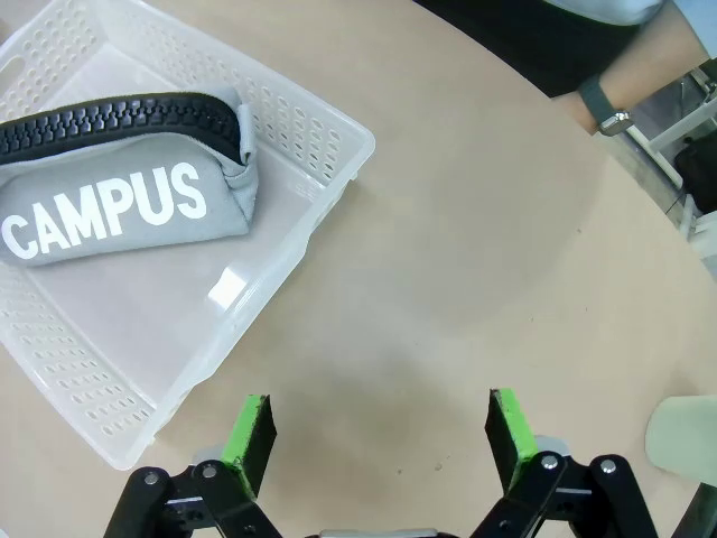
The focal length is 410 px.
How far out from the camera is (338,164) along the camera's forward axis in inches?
9.09

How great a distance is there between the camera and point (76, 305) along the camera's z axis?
233mm

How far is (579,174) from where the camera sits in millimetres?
296

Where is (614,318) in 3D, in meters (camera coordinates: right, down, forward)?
(0.205, 0.032, 0.278)

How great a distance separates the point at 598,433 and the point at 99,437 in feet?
1.101

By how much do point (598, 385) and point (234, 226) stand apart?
28.8cm

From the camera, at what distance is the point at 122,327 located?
0.772 feet

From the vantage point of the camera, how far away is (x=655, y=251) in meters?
0.295

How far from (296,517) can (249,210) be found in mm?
200

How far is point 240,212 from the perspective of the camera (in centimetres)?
23.3

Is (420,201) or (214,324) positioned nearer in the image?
(214,324)

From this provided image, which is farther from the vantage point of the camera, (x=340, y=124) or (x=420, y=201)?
(x=420, y=201)

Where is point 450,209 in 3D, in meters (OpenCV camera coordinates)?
(0.064, -0.049, 0.276)

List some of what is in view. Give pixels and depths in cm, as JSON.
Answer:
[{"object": "pale green cup", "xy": [682, 437], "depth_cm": 22.7}, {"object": "pouch", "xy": [123, 207], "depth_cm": 21.1}]

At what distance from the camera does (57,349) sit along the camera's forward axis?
0.643 feet

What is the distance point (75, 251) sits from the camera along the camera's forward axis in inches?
8.72

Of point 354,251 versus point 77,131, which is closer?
point 77,131

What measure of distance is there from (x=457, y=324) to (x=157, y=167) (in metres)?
0.211
